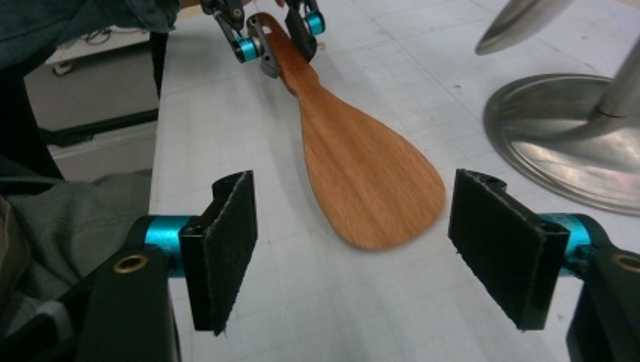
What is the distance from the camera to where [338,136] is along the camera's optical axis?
0.217 meters

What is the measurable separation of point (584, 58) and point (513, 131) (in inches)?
5.64

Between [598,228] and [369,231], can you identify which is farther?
[369,231]

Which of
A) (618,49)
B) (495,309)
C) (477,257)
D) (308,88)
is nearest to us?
(477,257)

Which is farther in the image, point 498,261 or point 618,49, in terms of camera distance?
point 618,49

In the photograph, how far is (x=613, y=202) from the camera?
7.35 inches

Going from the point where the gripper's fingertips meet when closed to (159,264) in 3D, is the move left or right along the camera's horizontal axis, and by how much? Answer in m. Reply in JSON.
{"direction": "left", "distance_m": 0.040}

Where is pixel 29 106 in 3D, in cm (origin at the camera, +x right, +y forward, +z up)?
(-35.0, 39.2, 8.9)

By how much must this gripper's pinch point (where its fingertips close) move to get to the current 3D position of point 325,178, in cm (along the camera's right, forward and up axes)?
(-0.6, 9.2, 0.7)

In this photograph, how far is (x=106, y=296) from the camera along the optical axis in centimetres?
5.5

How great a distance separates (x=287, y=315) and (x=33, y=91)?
2155 millimetres

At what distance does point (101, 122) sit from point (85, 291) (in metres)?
1.604

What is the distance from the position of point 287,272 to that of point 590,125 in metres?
0.221

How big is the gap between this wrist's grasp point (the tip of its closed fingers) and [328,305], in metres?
0.080

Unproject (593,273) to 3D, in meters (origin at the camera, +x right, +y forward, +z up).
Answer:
(0.051, 0.060, -0.017)

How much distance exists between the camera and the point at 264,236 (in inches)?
7.86

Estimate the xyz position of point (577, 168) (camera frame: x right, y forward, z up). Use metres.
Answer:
(0.162, 0.206, 0.007)

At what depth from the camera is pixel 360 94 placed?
0.949ft

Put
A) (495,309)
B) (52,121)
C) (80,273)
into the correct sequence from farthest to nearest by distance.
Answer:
(52,121) > (80,273) > (495,309)

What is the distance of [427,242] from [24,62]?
0.415 m

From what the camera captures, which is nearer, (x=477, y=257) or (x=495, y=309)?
(x=477, y=257)

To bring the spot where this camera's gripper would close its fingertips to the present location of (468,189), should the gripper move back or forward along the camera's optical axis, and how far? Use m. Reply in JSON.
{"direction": "back", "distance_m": 0.021}

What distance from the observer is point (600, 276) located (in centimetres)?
5.8

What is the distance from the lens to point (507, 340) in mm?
149

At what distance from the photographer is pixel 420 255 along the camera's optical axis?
181 mm

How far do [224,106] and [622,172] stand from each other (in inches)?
11.65

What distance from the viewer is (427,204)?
0.649 feet
